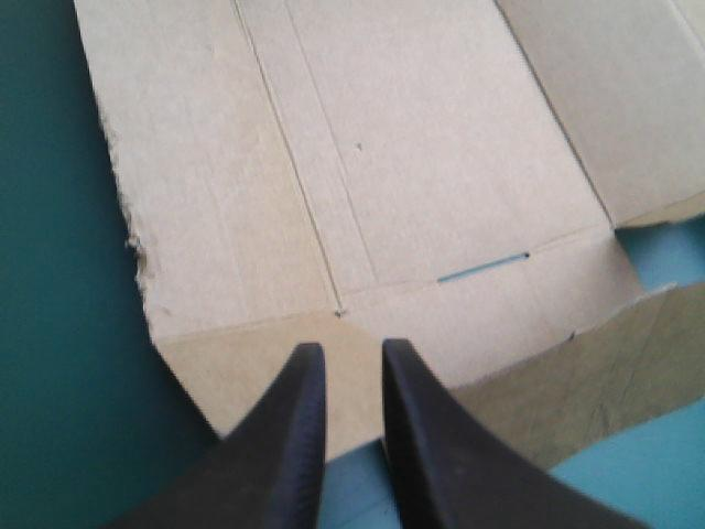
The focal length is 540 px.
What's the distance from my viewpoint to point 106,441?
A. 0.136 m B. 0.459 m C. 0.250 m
C

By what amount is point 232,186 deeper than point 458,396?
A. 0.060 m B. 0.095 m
B

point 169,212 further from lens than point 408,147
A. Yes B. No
B

